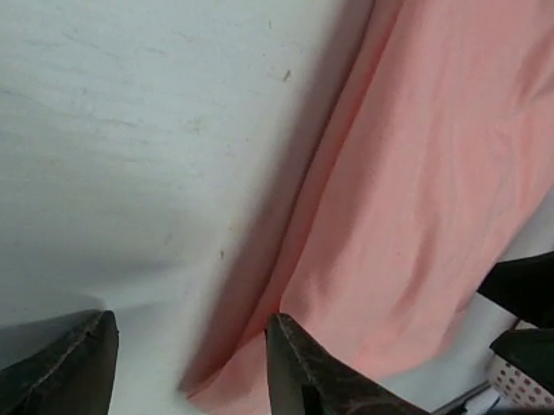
Judging from the image, how far is the point at (x=414, y=88) from the point at (x=49, y=370), in millimetres?
=> 121 mm
Which is further into the scene, the point at (x=391, y=44) or the point at (x=49, y=370)?
=> the point at (x=391, y=44)
Tell me the distance from the viewpoint to the point at (x=441, y=375). (in millimetres)
=> 481 mm
I need to know: is the point at (x=508, y=126) nearer the camera than the point at (x=347, y=20) is? Answer yes or no.
=> no
How far does the point at (x=414, y=88) lie from the point of view of this shot, in millimetres?
=> 161 mm
distance camera the point at (x=235, y=164)
(in millimetres)
=> 154 mm
what is distance between the point at (x=441, y=375) and the point at (x=508, y=126)
(in millimetres)
=> 306 mm
Give me the direct distance from the point at (x=347, y=20) to the point at (x=235, y=164). (in millimetres)
=> 51 mm
